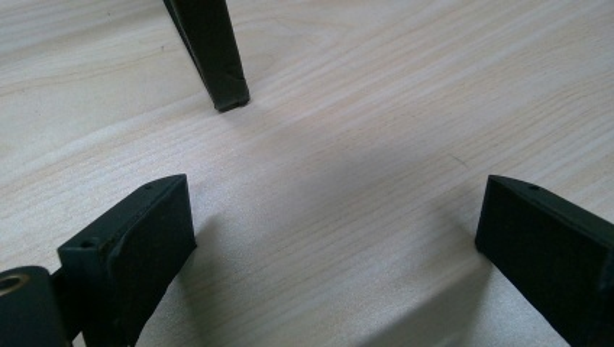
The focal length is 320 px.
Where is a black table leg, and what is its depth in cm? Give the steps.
Pixel: (212, 54)
Endpoints: (192, 58), (235, 37)
Size in the image = sqrt((235 - 192)^2 + (58 - 37)^2) = 48 px
Real size: about 1.8 cm
Distance = focal length * real size / size in the image = 320 * 1.8 / 48 = 12.0 cm
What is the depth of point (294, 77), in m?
0.16
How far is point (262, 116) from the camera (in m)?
0.15
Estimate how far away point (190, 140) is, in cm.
14.4
